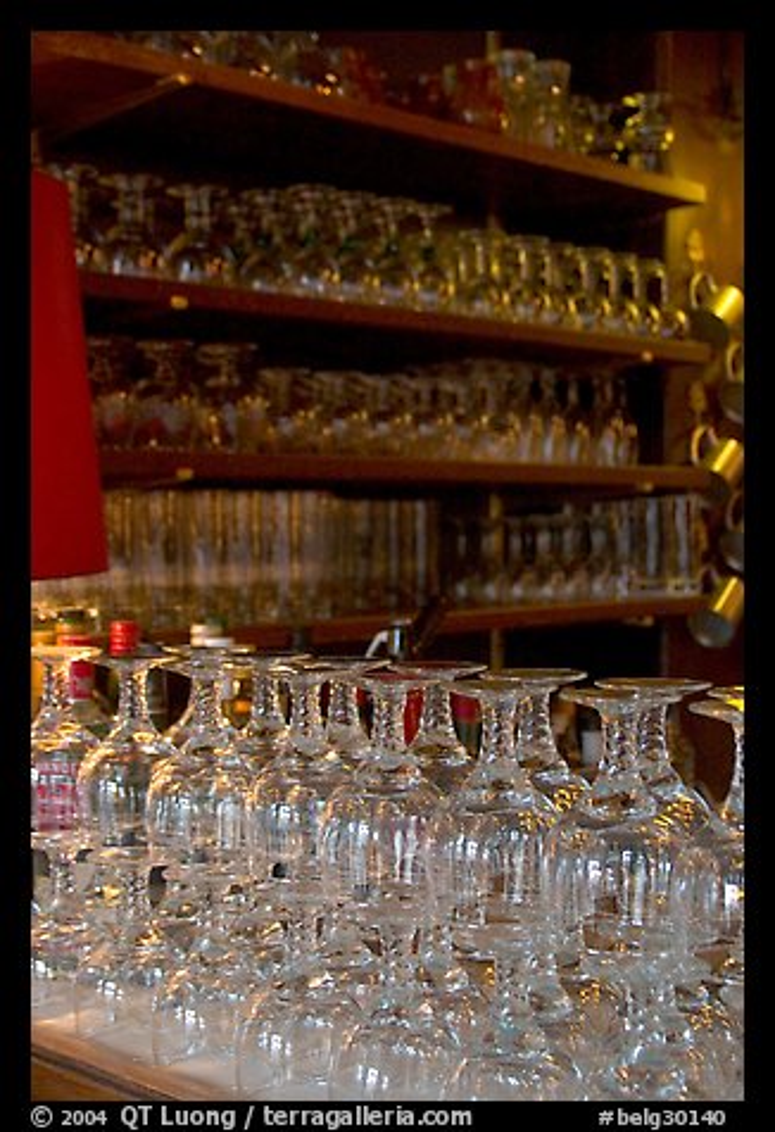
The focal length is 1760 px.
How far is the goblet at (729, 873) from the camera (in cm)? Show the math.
Endpoints: (718, 689), (718, 998)
Physical size ≈ 21.0 cm
Size in pixels = 998 - 689 = 309 px
Depth = focal length × physical size / size in pixels = 1760 × 21.0 / 309 = 119.6 cm
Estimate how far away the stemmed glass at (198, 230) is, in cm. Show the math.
Endpoints: (199, 184), (199, 282)
Physical size ≈ 17.6 cm
Size in pixels = 282 - 184 = 98 px
Depth = focal length × physical size / size in pixels = 1760 × 17.6 / 98 = 316.1 cm
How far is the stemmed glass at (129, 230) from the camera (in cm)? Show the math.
Endpoints: (130, 174), (129, 275)
Physical size ≈ 17.6 cm
Size in pixels = √((130 - 129)² + (275 - 174)²) = 101 px
Depth = focal length × physical size / size in pixels = 1760 × 17.6 / 101 = 306.7 cm
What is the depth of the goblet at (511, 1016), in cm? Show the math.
Endpoints: (517, 923), (517, 1100)
Physical size ≈ 12.1 cm
Size in pixels = 1100 - 923 = 177 px
Depth = focal length × physical size / size in pixels = 1760 × 12.1 / 177 = 120.3 cm
